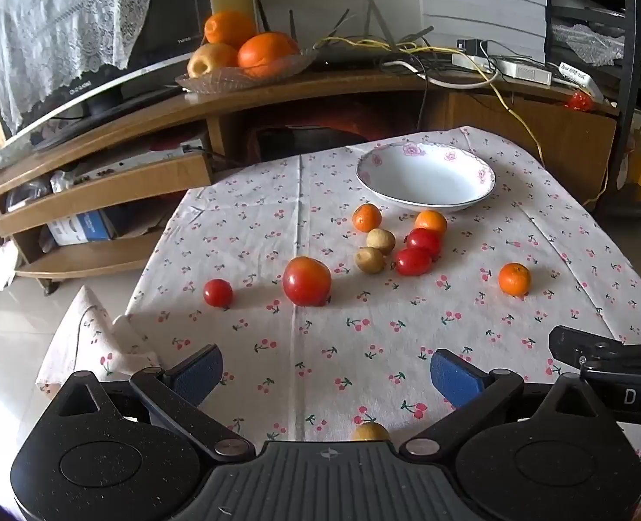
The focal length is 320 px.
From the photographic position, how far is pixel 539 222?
335 mm

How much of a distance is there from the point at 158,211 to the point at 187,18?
0.470 meters

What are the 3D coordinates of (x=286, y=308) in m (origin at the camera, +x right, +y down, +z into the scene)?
(-0.031, 0.043, 0.288)

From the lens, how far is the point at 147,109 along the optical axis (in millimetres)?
545

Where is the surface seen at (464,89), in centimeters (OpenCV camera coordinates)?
(24.4, -29.7, 46.2)

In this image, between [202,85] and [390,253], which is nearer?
[390,253]

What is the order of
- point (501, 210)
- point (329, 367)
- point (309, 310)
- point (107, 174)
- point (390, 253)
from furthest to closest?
point (107, 174), point (501, 210), point (390, 253), point (309, 310), point (329, 367)

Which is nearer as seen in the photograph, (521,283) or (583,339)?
(583,339)

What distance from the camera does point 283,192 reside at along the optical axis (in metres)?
0.447

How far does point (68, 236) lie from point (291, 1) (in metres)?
0.849

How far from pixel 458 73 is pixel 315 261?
0.471 meters

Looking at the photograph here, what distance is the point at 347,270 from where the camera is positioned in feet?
1.040

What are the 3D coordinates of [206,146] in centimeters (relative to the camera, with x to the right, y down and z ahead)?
(-19.8, -19.9, 51.7)

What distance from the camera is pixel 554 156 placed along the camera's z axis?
20.11 inches

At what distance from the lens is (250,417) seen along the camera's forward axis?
0.695ft

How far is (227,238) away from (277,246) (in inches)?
2.69

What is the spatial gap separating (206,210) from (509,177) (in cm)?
44.9

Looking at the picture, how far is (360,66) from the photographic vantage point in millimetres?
521

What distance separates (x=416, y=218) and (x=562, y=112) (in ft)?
1.470

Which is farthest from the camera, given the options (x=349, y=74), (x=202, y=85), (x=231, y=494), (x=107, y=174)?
(x=107, y=174)

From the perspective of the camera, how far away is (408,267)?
0.290 m

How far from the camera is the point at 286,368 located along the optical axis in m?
0.242

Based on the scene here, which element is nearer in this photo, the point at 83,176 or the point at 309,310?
the point at 309,310
